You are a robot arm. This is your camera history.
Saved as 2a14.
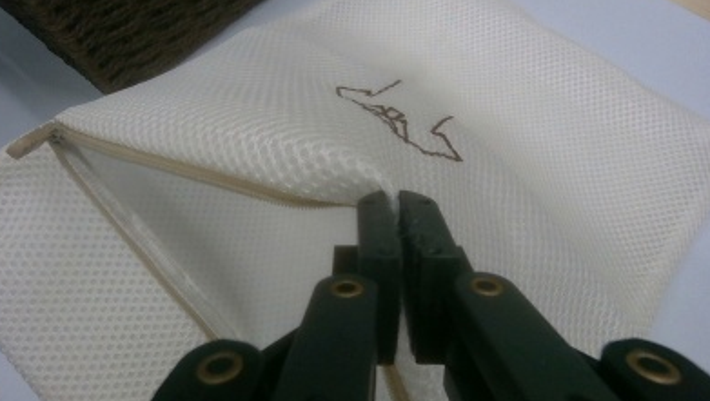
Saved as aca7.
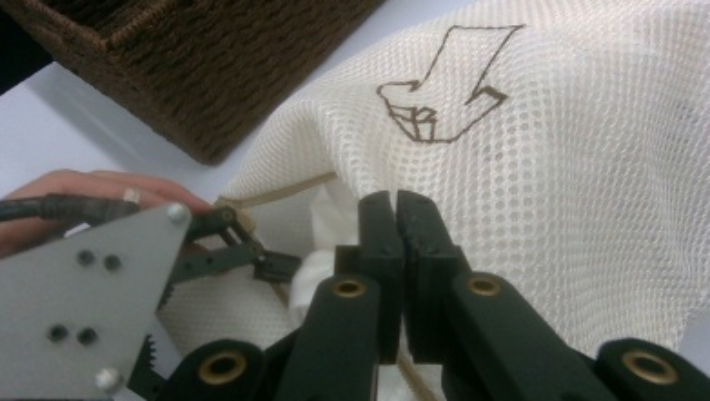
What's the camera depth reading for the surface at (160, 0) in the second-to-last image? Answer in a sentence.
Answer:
The distance between the lens and the surface at (160, 0) in the second-to-last image is 23.0 centimeters.
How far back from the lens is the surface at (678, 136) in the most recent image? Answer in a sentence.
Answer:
The camera sees the surface at (678, 136) in the most recent image at a depth of 16.4 centimeters.
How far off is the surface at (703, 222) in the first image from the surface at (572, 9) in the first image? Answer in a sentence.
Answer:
The surface at (703, 222) in the first image lies at a distance from the surface at (572, 9) in the first image of about 17.9 centimeters.
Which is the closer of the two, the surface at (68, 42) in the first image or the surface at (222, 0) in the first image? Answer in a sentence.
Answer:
From the camera's viewpoint, the closer of the surface at (68, 42) in the first image and the surface at (222, 0) in the first image is the surface at (68, 42) in the first image.
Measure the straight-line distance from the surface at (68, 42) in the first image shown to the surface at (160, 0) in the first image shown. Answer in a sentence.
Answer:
The actual distance between the surface at (68, 42) in the first image shown and the surface at (160, 0) in the first image shown is close to 5.5 centimeters.
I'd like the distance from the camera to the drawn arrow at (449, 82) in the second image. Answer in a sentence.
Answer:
The distance between the lens and the drawn arrow at (449, 82) in the second image is 16.5 centimeters.
